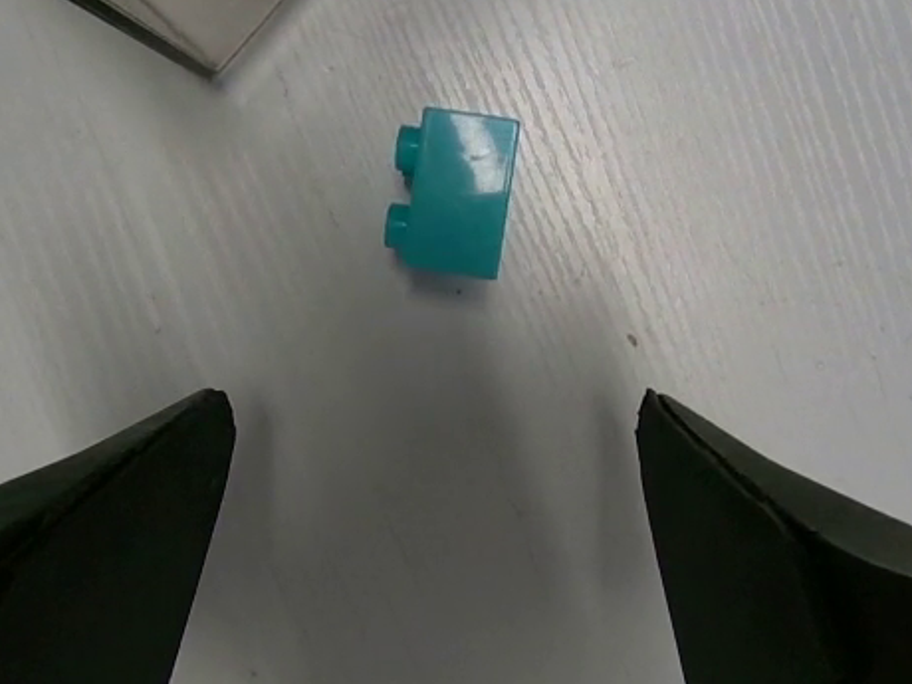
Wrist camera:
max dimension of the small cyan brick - 3.2 centimeters.
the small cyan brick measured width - 1.9 centimeters.
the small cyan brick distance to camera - 15.1 centimeters.
